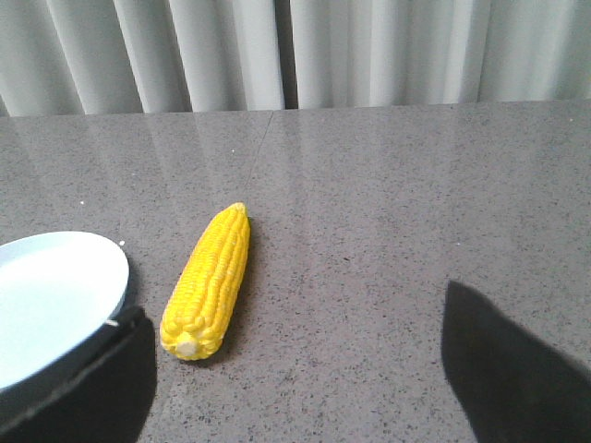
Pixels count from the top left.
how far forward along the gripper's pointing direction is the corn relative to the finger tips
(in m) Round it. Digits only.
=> 0.18
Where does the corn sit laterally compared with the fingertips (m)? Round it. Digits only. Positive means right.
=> -0.07
